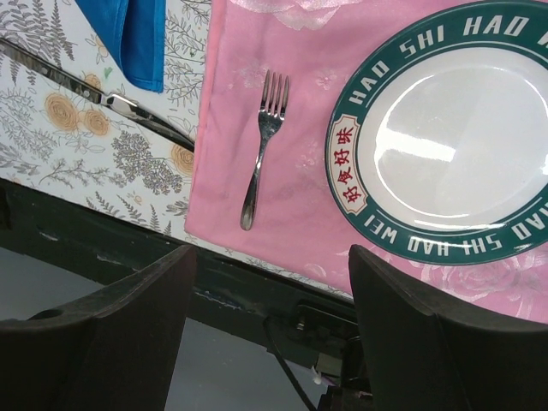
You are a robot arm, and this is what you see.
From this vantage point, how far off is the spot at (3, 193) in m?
Approx. 0.439 m.
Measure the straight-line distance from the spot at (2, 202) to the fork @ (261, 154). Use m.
Approx. 0.378 m.
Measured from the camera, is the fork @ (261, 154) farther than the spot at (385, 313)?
Yes.
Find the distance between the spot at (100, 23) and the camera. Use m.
Approx. 0.291 m.
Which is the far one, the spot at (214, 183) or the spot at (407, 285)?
The spot at (214, 183).
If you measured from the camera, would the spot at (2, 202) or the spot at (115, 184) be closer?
The spot at (115, 184).
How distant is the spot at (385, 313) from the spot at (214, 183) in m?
Approx. 0.256 m.
